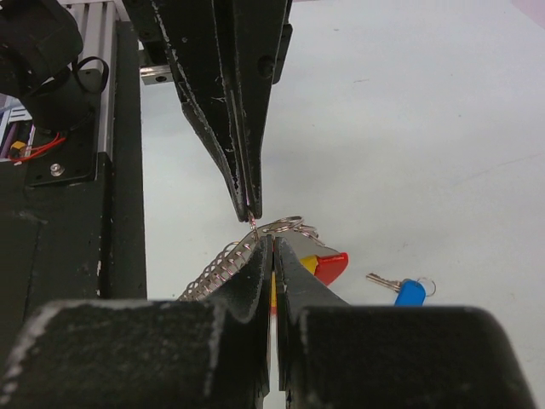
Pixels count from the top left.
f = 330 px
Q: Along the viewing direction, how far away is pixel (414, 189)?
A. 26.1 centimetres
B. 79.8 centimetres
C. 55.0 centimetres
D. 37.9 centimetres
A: D.
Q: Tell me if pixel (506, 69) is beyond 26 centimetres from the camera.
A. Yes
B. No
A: A.
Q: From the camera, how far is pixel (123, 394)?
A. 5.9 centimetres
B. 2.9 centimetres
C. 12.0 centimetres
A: B.
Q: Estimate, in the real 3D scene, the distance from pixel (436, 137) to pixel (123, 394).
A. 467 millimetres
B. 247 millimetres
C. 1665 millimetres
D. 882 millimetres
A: A.
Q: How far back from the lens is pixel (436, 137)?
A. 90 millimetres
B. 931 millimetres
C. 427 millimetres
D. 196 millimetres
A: C.
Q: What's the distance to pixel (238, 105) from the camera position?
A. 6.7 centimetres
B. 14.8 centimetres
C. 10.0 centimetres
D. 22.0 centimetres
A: B.
